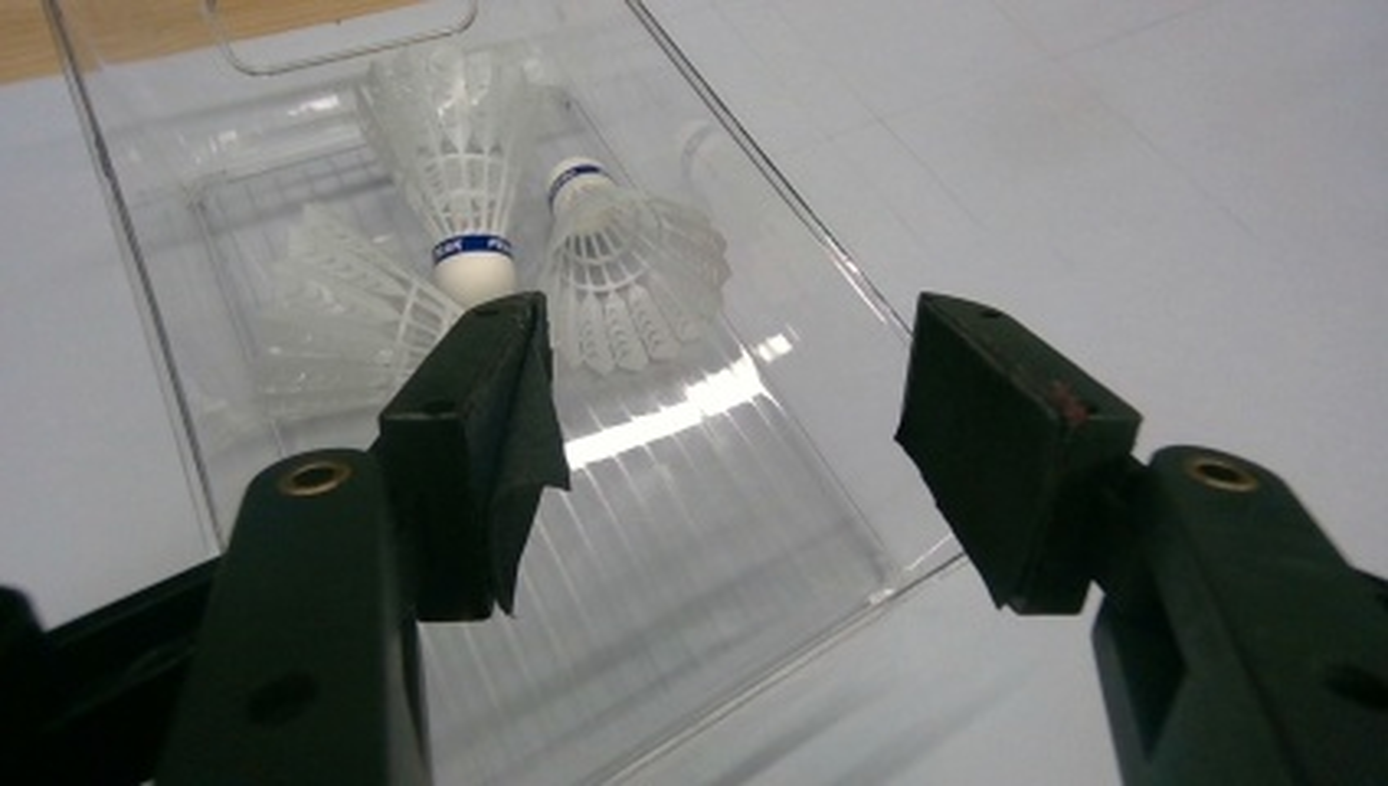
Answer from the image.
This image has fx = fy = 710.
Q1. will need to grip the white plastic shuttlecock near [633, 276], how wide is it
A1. approximately 6.2 cm

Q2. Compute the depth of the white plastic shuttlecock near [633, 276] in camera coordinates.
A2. approximately 25.4 cm

